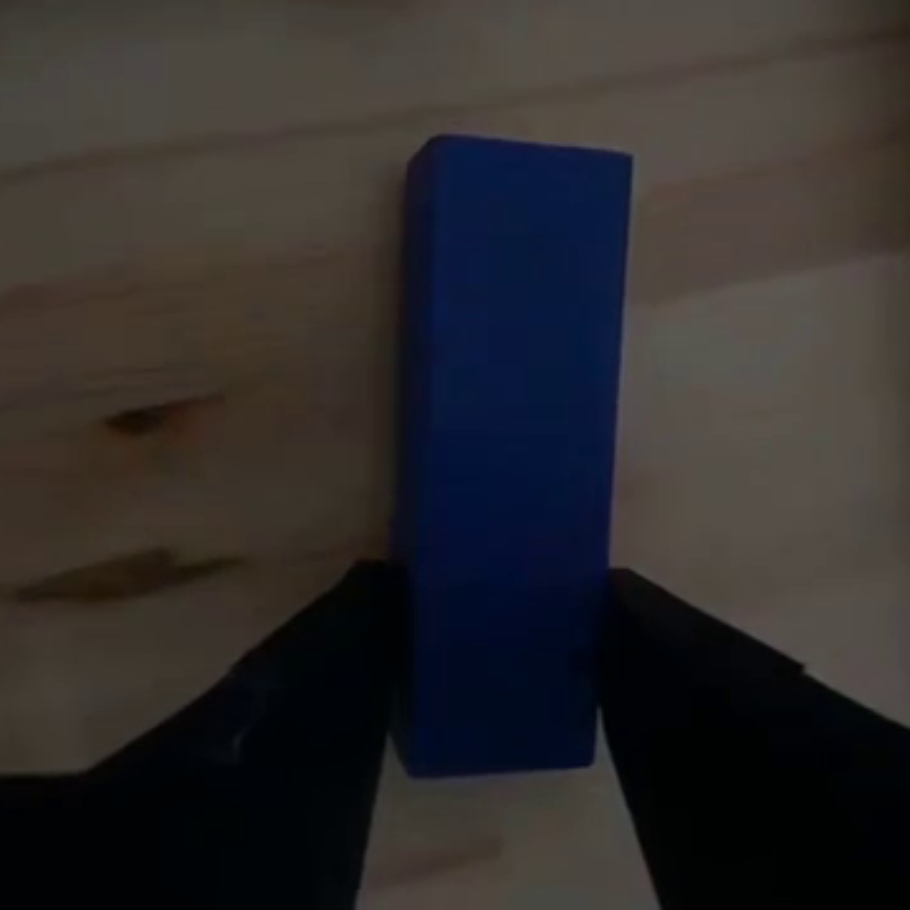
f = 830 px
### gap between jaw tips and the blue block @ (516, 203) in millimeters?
50 millimeters

